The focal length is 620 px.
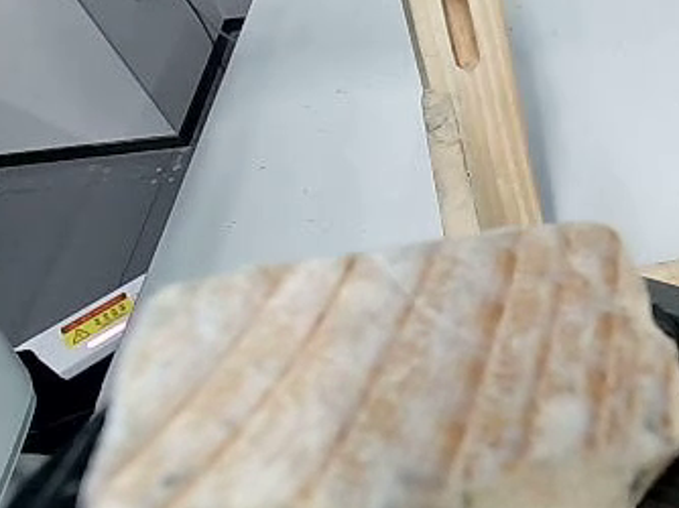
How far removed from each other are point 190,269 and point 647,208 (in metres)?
0.289

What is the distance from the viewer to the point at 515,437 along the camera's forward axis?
0.055m

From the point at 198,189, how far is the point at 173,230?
4.1 centimetres

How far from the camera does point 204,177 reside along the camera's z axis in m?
0.488

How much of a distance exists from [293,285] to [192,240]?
38.4 cm

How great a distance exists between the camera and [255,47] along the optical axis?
23.92 inches

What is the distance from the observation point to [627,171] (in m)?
0.364

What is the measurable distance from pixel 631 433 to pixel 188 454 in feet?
0.137

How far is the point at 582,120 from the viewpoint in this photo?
409 millimetres

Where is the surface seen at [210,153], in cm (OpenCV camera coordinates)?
(-9.8, -7.8, 50.8)

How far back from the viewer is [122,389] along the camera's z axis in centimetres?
6.5

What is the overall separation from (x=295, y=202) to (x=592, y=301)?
0.385m

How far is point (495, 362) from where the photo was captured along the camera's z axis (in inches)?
2.30

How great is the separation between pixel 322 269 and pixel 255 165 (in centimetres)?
42.3

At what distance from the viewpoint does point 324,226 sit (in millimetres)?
413

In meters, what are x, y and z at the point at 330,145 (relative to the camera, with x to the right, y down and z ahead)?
(-0.006, -0.082, 0.474)

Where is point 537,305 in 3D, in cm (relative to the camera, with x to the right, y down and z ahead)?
(2.1, 0.5, 6.2)

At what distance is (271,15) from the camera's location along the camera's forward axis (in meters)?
0.644
